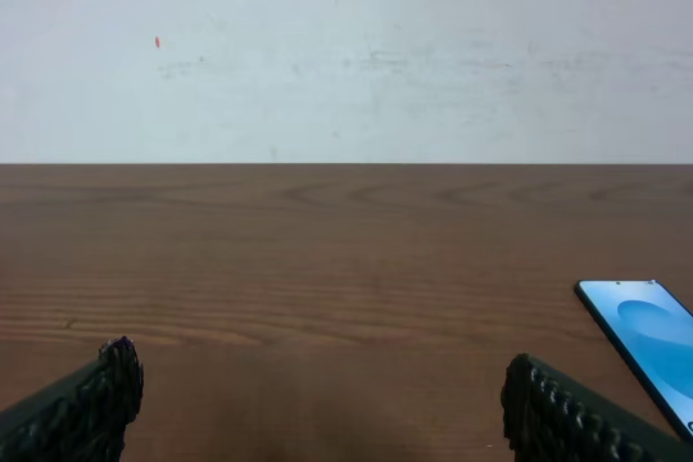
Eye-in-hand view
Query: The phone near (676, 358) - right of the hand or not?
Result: Yes.
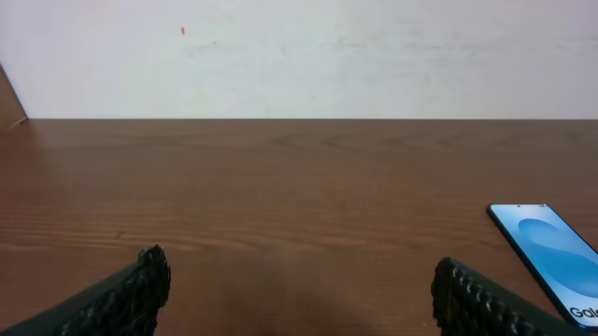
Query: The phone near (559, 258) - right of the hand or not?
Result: Yes.
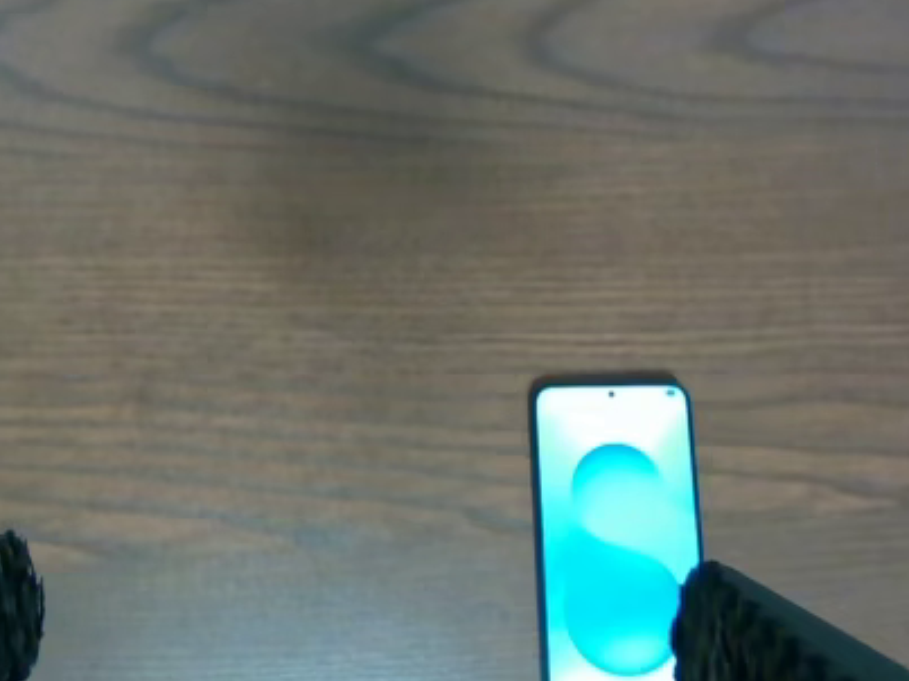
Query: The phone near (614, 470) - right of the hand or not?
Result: Yes.
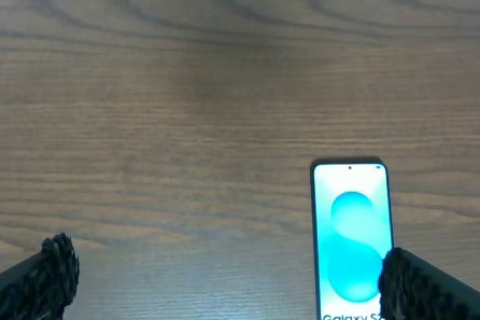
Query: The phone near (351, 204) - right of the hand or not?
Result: Yes.
